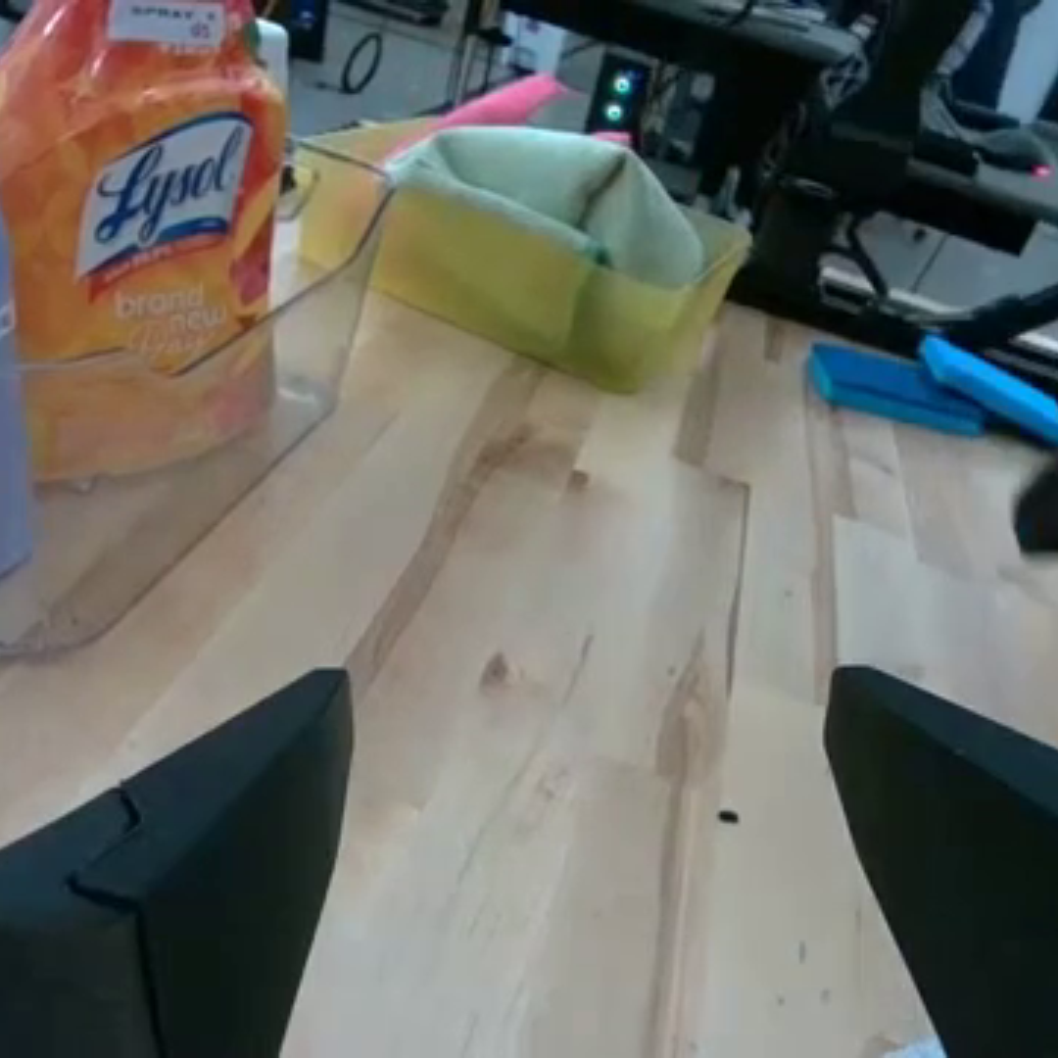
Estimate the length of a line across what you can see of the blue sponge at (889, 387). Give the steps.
True size ≈ 11.8 cm
Edges: (810, 367), (978, 410)
Apparent size = √((978 - 810)² + (410 - 367)²) = 173 px
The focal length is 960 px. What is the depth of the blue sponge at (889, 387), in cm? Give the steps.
Distance from the camera = focal length × true size / apparent size = 960 × 11.8 / 173 = 65.5 cm
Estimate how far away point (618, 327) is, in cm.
51.9
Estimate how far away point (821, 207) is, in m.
0.684
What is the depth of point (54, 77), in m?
0.287
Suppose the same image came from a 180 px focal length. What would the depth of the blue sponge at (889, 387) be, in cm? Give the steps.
Distance from the camera = focal length × true size / apparent size = 180 × 11.8 / 173 = 12.3 cm
